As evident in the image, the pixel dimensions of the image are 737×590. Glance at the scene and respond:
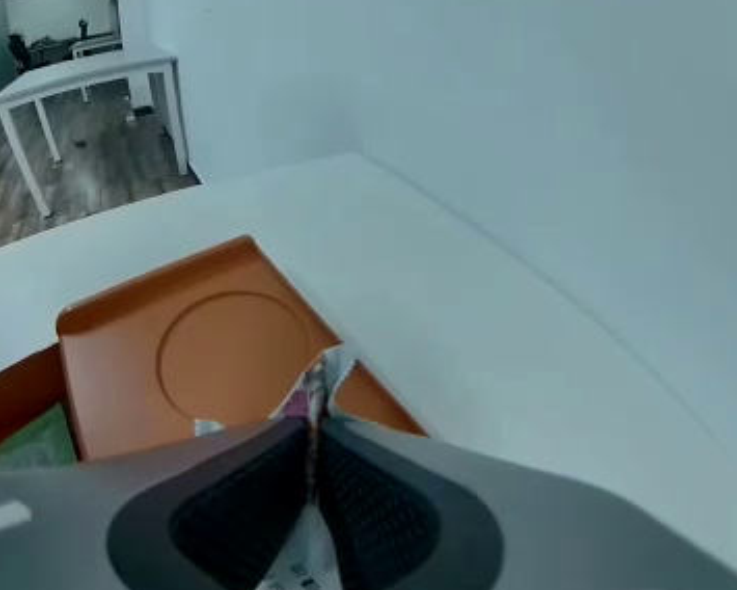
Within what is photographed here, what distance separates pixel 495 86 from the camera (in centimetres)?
31.4

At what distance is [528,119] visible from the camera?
0.30m

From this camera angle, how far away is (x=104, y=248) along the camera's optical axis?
265 mm

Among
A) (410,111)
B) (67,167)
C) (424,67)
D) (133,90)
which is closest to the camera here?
(424,67)

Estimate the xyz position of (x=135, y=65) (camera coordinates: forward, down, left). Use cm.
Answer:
(106.3, -115.5, 114.5)

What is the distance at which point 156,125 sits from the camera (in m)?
2.15

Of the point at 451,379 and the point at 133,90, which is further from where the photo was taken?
the point at 133,90

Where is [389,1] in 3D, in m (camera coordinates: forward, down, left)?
(0.343, -0.419, -0.045)

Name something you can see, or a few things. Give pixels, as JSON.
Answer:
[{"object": "small packet", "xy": [291, 576]}]

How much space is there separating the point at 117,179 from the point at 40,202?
0.53 metres

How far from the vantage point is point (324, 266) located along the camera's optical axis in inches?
12.30

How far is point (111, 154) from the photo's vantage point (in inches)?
68.94

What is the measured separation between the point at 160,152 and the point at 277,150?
5.975 ft

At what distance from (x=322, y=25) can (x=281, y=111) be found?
9.95 inches

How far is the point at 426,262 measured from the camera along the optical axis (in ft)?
1.13

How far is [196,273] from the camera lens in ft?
0.58

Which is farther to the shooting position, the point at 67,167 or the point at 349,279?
the point at 67,167

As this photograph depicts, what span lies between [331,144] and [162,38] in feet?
6.09
